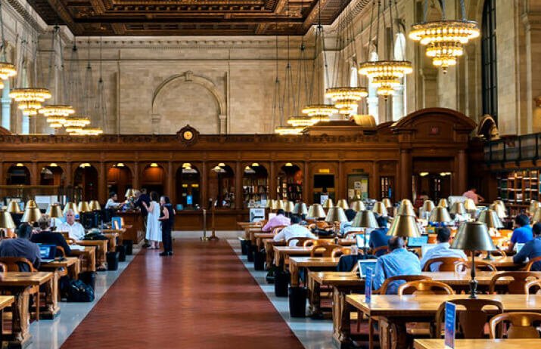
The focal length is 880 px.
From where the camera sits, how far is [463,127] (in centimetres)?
2711

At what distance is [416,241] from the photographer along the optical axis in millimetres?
12430

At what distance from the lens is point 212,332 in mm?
9678

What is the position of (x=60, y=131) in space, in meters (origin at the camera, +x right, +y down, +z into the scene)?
(-10.86, -2.21, 44.81)

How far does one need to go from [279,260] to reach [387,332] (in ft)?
22.1

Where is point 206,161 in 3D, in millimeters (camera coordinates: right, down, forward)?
(-2159, -450, 29848)

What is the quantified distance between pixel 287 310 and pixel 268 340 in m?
2.30

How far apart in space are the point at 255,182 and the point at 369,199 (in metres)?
7.90

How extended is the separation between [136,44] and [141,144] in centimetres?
1677

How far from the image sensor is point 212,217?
2912 centimetres

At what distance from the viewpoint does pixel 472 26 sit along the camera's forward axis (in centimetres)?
1806

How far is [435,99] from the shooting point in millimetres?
31002

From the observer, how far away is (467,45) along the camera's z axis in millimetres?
26632

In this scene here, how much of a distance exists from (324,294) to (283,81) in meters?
33.5

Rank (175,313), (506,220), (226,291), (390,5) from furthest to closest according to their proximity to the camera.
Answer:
(390,5)
(506,220)
(226,291)
(175,313)

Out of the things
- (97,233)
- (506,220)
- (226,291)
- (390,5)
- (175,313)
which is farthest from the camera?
(390,5)

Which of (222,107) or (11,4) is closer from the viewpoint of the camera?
(11,4)

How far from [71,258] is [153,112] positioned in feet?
113

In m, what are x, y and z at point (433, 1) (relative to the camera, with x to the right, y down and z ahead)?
(5.22, -5.55, 28.88)

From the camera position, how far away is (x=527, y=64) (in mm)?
22093

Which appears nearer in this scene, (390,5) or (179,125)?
(390,5)

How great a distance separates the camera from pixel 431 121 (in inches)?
1091

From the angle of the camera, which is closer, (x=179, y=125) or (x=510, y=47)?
(x=510, y=47)
